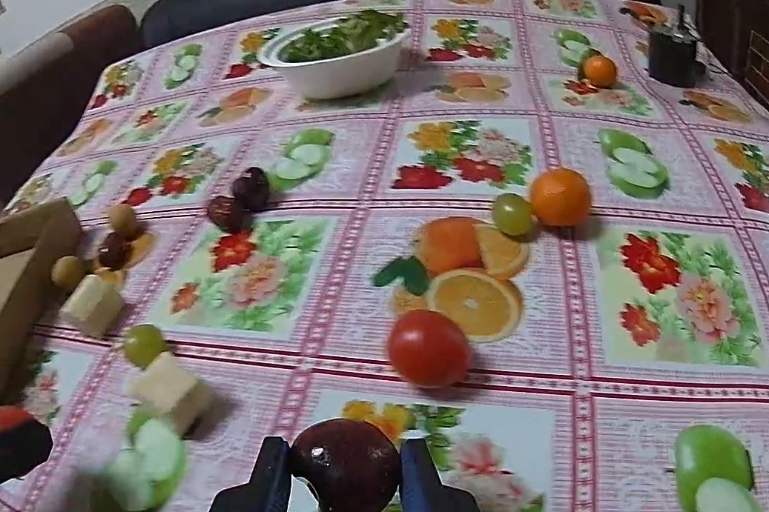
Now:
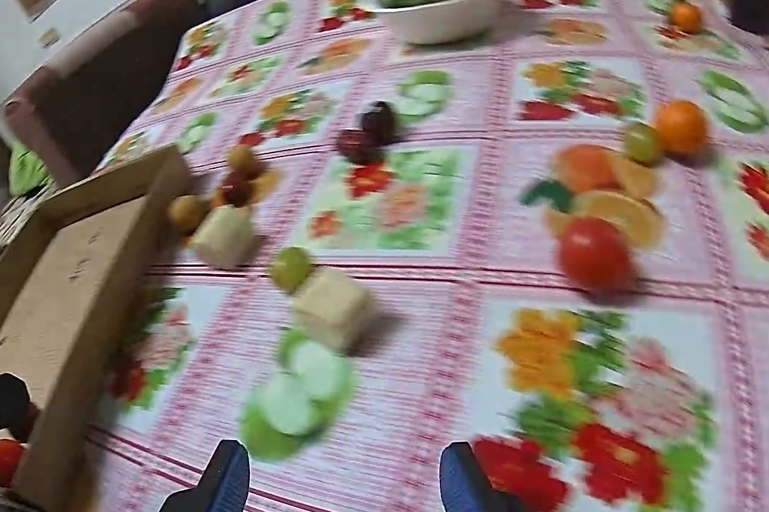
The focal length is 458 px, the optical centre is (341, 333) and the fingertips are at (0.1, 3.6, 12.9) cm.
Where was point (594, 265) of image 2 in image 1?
[423, 361]
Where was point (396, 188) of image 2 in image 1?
[256, 262]
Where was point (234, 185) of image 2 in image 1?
[110, 248]
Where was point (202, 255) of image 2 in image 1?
[71, 322]
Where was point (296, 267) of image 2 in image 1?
[148, 344]
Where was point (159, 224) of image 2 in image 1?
[45, 281]
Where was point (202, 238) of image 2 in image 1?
[69, 307]
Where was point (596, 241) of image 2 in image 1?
[426, 336]
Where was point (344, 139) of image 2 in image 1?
[214, 207]
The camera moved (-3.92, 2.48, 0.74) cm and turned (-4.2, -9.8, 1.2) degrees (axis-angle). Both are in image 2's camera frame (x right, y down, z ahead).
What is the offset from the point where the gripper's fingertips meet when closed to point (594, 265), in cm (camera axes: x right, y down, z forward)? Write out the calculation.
Match in image 1: (423, 361)
Lens distortion: too large to triangulate
Depth ≈ 15.8 cm
Right of the camera ≈ 9.9 cm
Down from the camera ≈ -2.7 cm
Offset = (right, down, depth) − fingertips = (9.9, -2.7, 15.8) − (0.1, 3.6, 12.9) = (9.8, -6.3, 2.9) cm
Between the fingers? no
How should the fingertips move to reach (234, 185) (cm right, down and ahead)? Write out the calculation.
Match in image 1: (110, 248)
Lens distortion: noticeable, but triangulation still works here
Without the rotation = (110, 248) rotated by (4.2, 9.8, -1.2) degrees = (197, 224)
Parallax in y = 224 − 185 = 39 px
Pixels from centre = 224 − 333 = -109 px
Depth = (focal length × move down − pixels from centre × move ahead) / parallax = (458 × 2.48 − (-109) × 0.74) / 39 = (1135.84 − (-80.66)) / 39 = 1216.5 / 39 = 31.2 cm
Right of the camera ≈ -7.8 cm
Down from the camera ≈ -10.7 cm
Offset = (right, down, depth) − fingertips = (-7.8, -10.7, 31.2) − (0.1, 3.6, 12.9) = (-7.9, -14.3, 18.3) cm
Between the fingers? no
